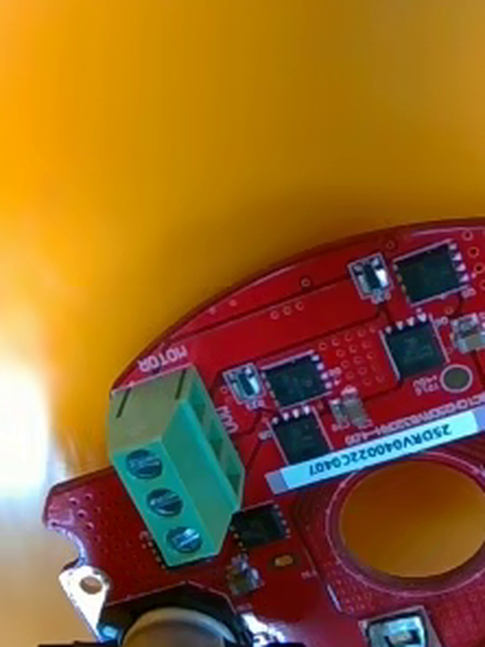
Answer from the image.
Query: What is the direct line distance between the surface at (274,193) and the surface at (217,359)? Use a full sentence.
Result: The surface at (274,193) and the surface at (217,359) are 2.1 centimetres apart.
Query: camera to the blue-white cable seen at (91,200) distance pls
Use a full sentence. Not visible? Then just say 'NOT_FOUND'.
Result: NOT_FOUND
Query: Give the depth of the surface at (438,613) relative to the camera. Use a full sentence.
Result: The z-distance from the camera to the surface at (438,613) is 12.2 centimetres.
